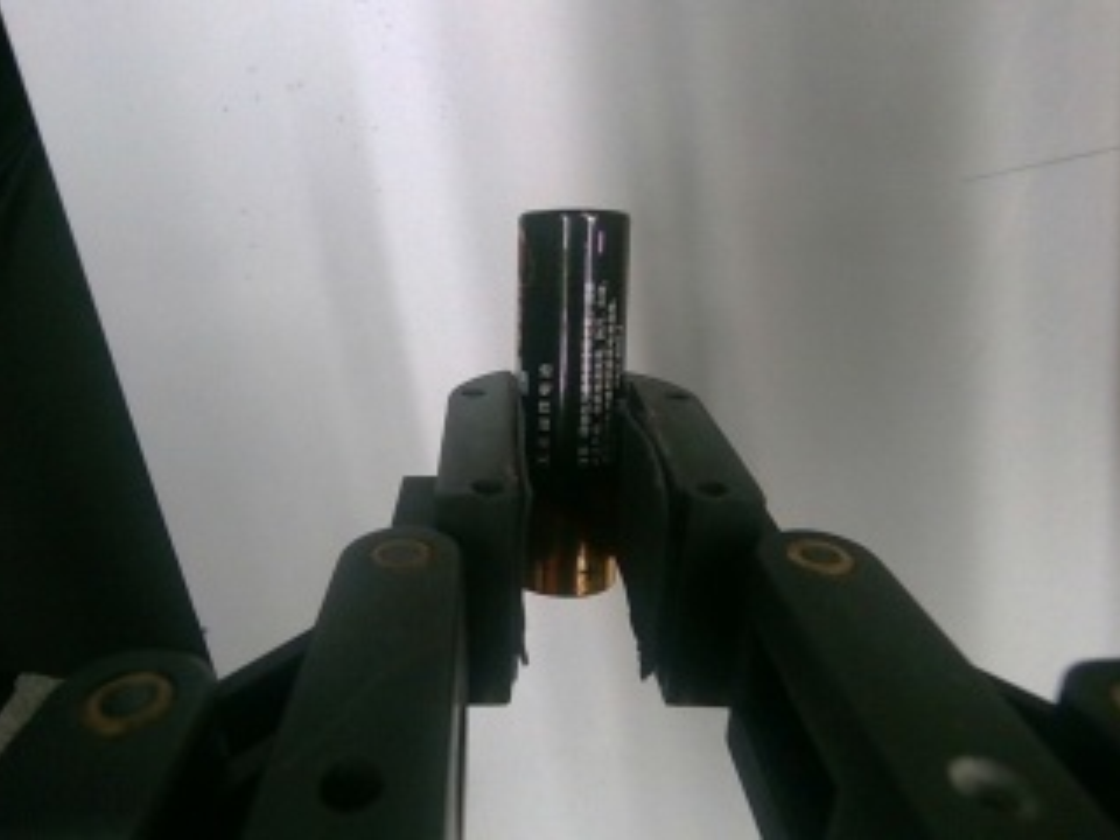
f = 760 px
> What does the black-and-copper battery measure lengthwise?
2.1 inches.
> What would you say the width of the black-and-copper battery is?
0.5 inches.
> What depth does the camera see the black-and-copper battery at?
3.8 inches.
